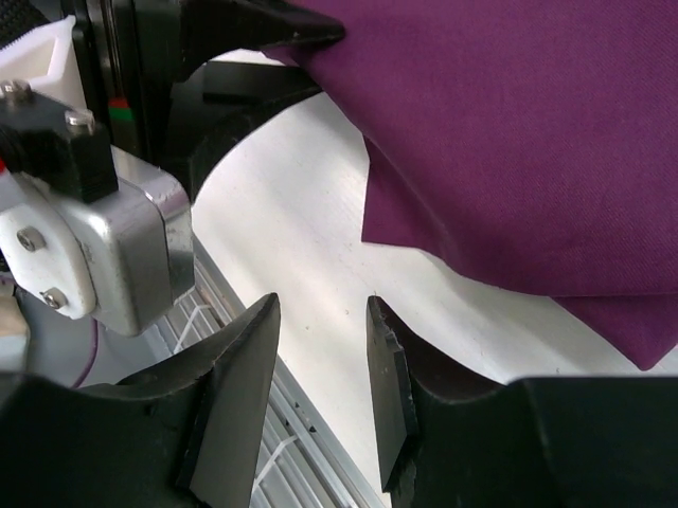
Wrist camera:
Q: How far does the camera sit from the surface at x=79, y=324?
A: Approx. 55.7 centimetres.
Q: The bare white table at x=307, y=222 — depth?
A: Approx. 29.4 centimetres.
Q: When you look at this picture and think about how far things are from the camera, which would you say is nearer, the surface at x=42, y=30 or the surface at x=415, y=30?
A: The surface at x=42, y=30.
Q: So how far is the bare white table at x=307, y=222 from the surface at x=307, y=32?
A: Approx. 13.4 centimetres.
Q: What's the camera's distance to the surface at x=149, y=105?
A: Approx. 13.4 centimetres.
